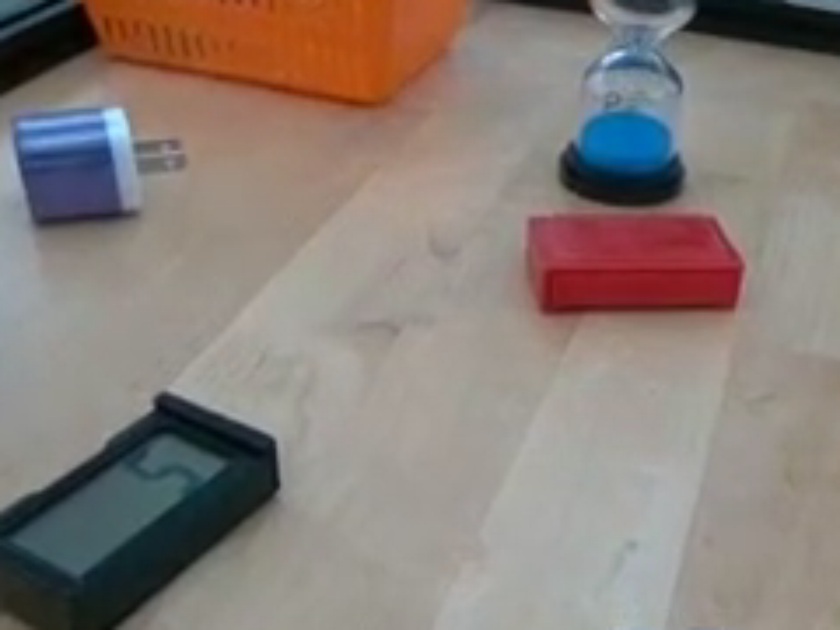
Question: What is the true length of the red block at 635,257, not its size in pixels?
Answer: Approximately 2.6 inches.

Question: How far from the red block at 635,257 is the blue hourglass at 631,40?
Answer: Approximately 3.6 inches.

